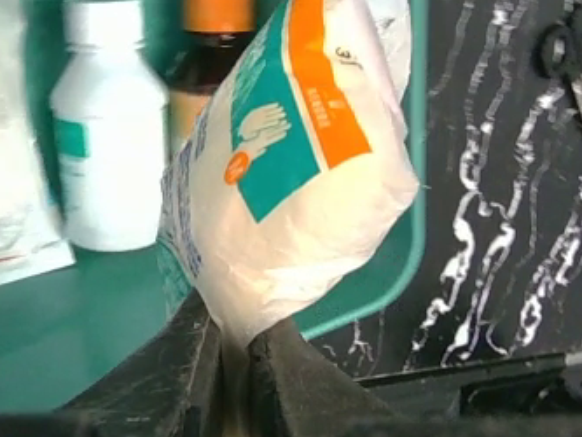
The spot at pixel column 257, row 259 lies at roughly 11.3 centimeters from the camera.
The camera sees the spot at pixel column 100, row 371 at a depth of 22.6 centimeters.
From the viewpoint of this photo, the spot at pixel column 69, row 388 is 22.0 centimeters away.
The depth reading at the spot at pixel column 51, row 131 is 28.0 centimeters.
